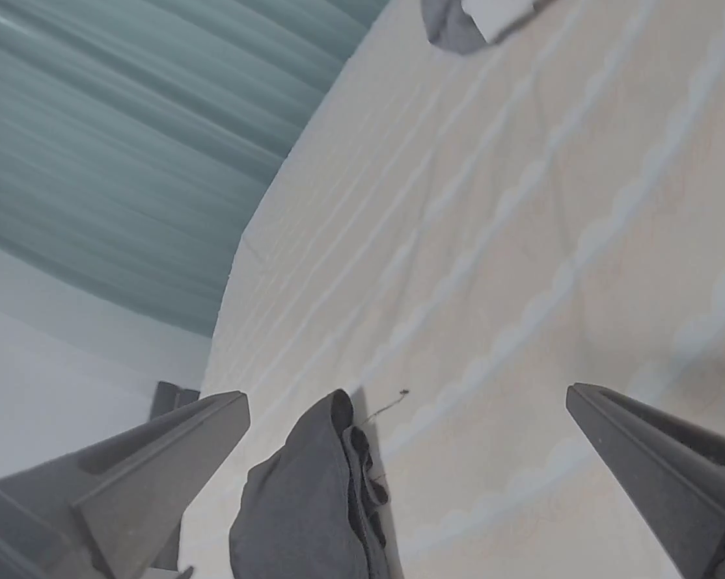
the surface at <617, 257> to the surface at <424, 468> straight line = 18.1 centimeters
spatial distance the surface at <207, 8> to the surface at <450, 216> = 156.0 centimeters
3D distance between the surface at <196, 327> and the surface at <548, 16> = 274.0 centimeters
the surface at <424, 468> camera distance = 22.2 centimeters
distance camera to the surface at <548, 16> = 22.7 centimeters
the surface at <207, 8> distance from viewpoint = 107.4 centimeters
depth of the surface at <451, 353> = 23.4 centimeters
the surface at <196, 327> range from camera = 248.7 centimeters
